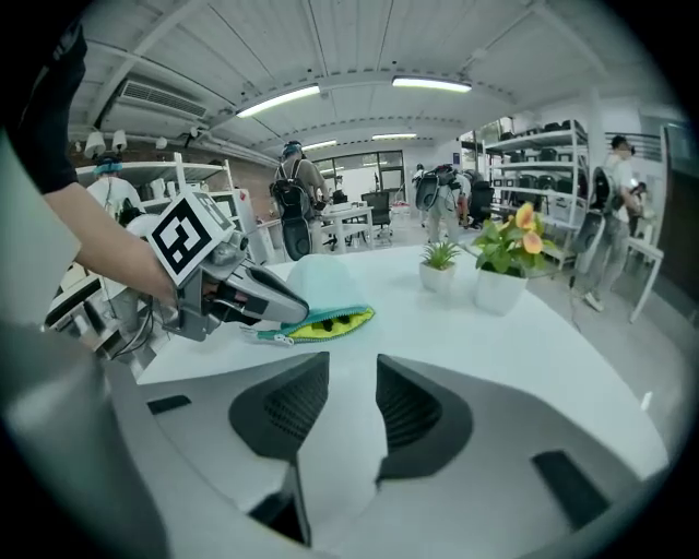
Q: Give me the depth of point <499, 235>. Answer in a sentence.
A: That's 17.1 cm.
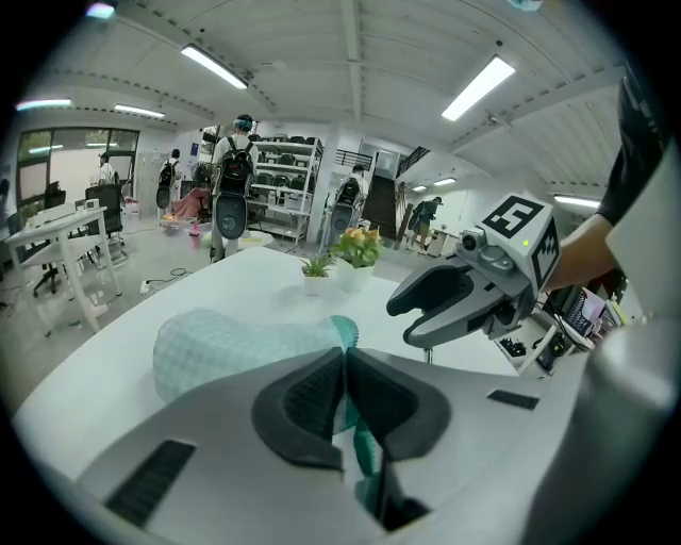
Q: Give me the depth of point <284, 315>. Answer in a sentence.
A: That's 24.8 cm.
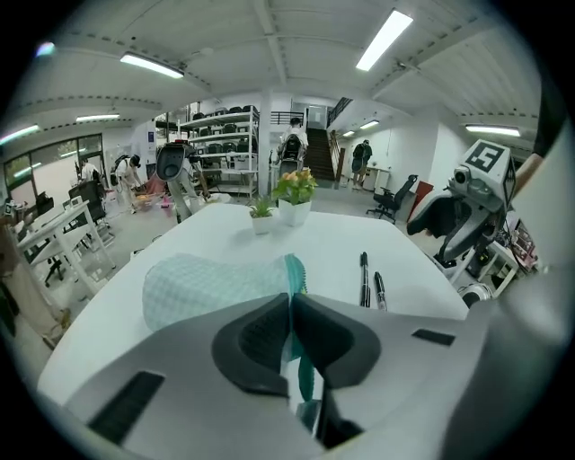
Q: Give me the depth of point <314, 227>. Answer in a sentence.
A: That's 37.4 cm.
